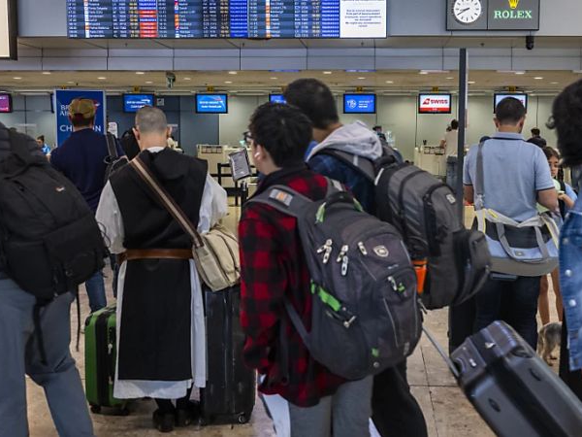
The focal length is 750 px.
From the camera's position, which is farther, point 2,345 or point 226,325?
point 226,325

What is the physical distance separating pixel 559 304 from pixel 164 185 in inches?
119

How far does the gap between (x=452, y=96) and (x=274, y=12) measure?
1461 cm

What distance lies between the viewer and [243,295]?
2037mm

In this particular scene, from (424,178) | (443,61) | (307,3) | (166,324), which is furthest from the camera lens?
(443,61)

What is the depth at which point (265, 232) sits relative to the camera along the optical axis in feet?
6.50

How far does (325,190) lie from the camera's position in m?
2.12

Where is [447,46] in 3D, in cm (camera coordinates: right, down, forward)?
(227, -249, 1078)

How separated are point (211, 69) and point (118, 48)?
1.40 m

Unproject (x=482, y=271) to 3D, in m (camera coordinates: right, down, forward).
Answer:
(0.68, 0.19, 2.65)

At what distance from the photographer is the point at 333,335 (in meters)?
1.89

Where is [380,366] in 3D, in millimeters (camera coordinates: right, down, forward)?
(229, 378, 1909)

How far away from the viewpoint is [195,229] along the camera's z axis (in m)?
3.45

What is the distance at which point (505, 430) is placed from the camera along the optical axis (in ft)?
7.32

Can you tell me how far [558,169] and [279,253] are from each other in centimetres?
423

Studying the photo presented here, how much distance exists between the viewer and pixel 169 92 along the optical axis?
24.3 m

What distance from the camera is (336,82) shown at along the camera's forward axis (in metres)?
18.0

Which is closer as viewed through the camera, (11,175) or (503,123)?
(11,175)

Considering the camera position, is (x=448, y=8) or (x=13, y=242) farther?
(x=448, y=8)

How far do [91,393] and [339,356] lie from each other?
2.33 m

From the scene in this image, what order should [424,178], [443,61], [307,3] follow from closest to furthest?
1. [424,178]
2. [307,3]
3. [443,61]

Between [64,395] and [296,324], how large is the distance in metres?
1.40

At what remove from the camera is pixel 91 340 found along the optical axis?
380 centimetres
